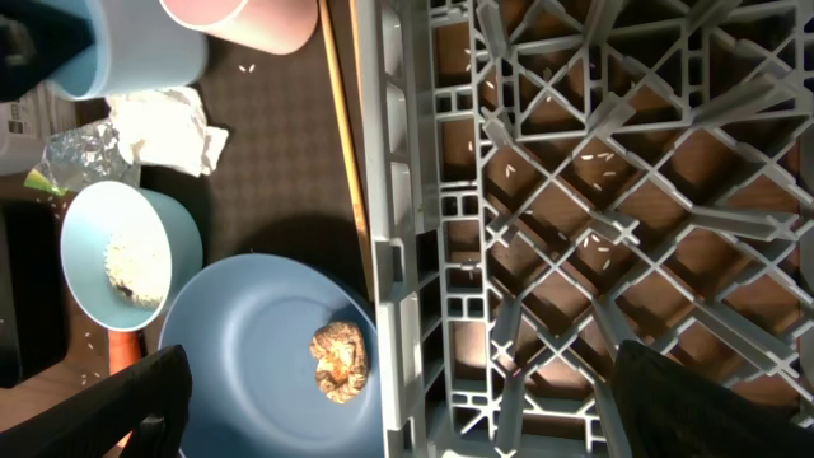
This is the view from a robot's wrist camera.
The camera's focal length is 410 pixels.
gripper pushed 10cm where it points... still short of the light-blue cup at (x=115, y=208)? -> yes
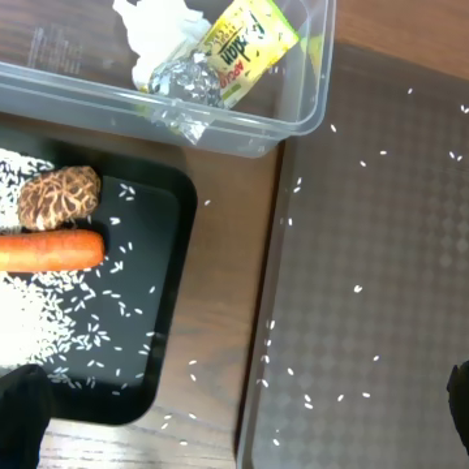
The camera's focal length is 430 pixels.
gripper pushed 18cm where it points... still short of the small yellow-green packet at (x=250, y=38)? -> yes
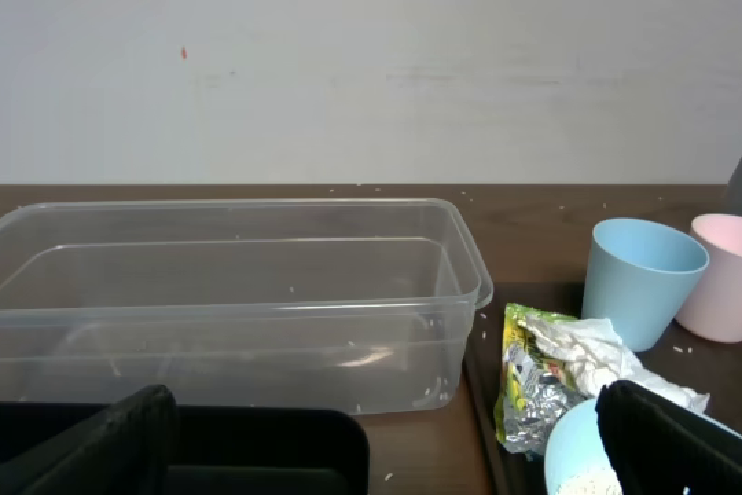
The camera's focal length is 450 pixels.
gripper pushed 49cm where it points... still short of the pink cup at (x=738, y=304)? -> no
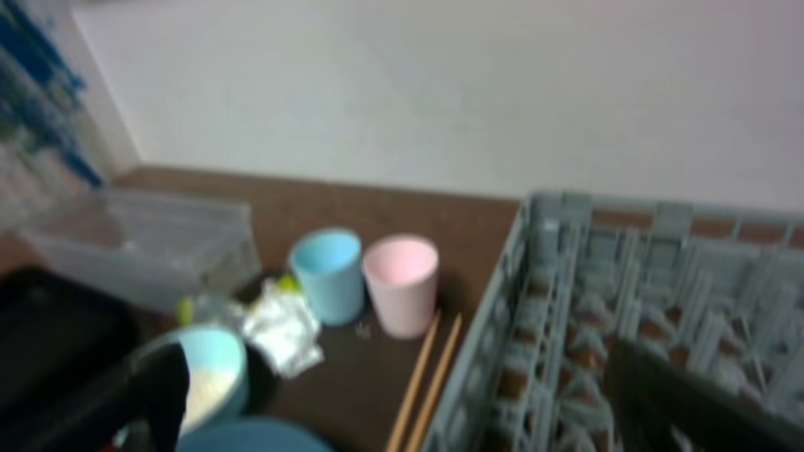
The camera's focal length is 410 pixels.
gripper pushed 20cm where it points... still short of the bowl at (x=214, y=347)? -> yes
